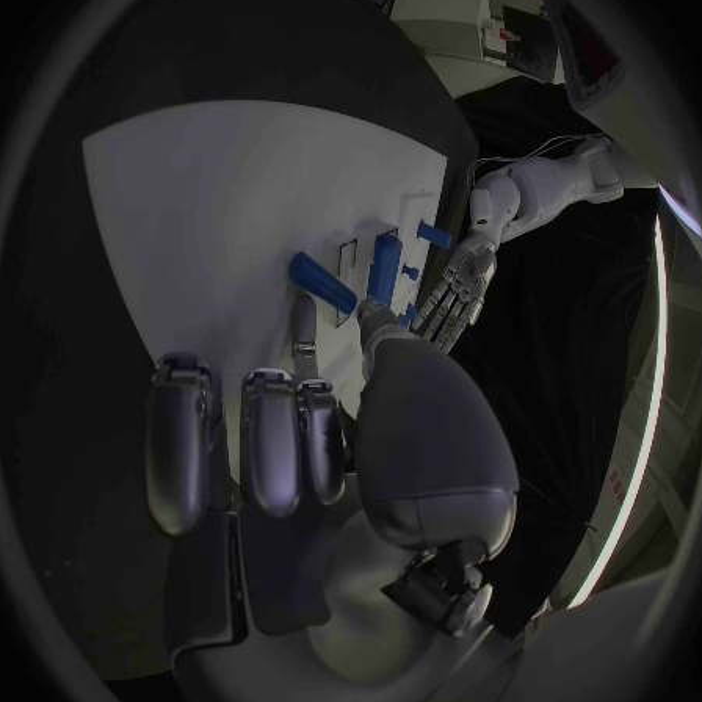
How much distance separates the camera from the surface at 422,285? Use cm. 42 cm
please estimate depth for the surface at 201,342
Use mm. 88 mm
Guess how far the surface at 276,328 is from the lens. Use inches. 5 in
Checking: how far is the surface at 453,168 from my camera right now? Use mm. 313 mm
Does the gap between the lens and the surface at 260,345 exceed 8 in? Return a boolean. false
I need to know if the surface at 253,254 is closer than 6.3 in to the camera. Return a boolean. true
